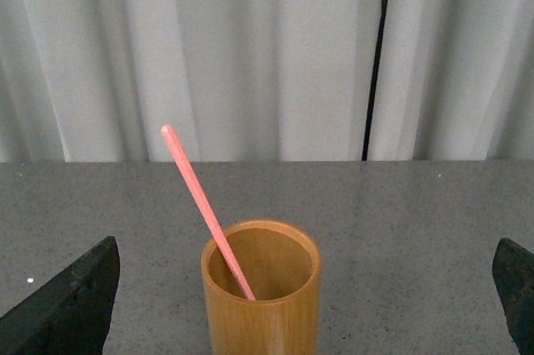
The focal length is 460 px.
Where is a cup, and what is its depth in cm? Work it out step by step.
Pixel: (263, 337)
Opposite edges: (208, 317), (317, 317)
Apparent size = 317 - 208 = 109 px
Physical size ≈ 7.4 cm
Distance from the camera = focal length · physical size / apparent size = 460 · 7.4 / 109 = 31.2 cm
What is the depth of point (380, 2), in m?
0.572
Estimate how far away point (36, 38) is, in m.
0.565
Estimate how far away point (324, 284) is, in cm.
46.3
